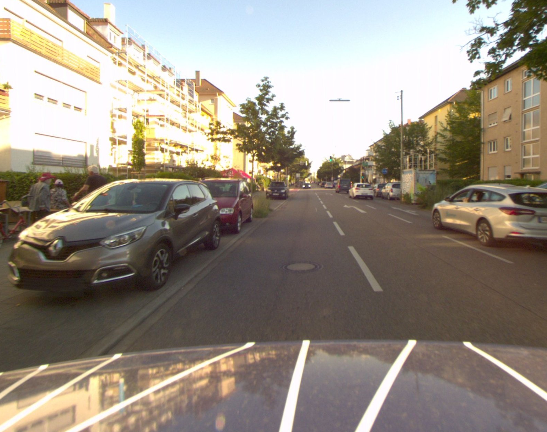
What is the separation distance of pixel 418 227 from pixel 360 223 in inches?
88.7

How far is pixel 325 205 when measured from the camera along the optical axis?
72.8 ft

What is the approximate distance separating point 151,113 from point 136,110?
120cm

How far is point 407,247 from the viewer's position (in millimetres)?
7920

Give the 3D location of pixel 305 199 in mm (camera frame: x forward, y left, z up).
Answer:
(27586, -2960, 1489)

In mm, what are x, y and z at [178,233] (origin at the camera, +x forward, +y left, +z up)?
(5302, 1499, -262)

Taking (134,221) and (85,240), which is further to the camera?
(134,221)

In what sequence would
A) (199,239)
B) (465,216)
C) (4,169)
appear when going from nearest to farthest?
(199,239) < (465,216) < (4,169)

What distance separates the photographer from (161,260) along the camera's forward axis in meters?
4.77

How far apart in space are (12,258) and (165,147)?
2308 cm

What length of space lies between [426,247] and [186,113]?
31.1 metres

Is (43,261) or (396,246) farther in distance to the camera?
(396,246)

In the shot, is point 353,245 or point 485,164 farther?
point 485,164

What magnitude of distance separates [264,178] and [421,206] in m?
57.8

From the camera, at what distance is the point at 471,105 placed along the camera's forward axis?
32.2m

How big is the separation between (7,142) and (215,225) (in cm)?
1291

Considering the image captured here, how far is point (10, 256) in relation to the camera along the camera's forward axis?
4.21m

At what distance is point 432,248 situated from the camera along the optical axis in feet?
25.7

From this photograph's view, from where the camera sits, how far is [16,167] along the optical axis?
592 inches

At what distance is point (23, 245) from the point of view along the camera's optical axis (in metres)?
4.24

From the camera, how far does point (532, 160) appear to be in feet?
78.2

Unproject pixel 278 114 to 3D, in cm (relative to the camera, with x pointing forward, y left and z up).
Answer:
(1429, -27, 475)

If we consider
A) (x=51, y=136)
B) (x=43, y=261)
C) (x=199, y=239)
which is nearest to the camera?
(x=43, y=261)
